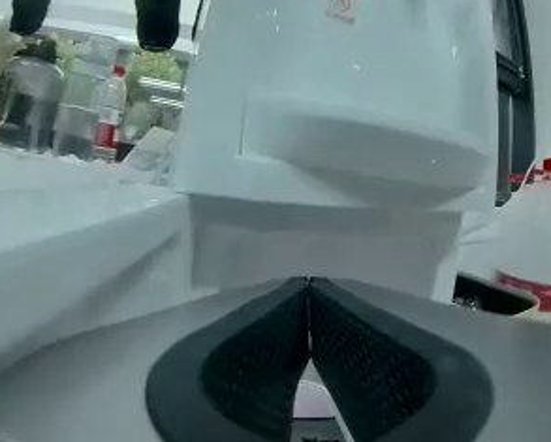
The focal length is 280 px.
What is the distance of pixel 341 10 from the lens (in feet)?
0.576

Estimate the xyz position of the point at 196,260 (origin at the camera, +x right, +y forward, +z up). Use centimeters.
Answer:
(-4.8, 17.9, -2.5)

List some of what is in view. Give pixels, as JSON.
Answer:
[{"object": "white water dispenser", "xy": [354, 0]}]

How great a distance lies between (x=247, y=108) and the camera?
0.141m

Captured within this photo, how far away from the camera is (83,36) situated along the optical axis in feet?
2.037

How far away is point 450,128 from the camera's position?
0.234 metres

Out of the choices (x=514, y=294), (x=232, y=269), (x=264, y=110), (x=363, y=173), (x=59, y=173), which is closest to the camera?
(x=264, y=110)

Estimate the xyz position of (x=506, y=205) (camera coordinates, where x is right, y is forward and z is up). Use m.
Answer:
(0.558, 0.574, 0.006)

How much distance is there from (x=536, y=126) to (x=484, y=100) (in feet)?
4.733

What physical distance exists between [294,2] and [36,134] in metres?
0.564

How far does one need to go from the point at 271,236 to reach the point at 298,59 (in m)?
0.124

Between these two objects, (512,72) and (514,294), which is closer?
(514,294)

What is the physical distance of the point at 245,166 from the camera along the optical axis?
14.6cm

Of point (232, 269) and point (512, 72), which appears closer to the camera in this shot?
point (232, 269)

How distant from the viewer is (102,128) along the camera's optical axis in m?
0.550

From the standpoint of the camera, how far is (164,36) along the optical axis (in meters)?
0.653

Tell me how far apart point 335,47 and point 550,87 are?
64.52 inches

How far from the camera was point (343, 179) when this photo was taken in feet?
0.541
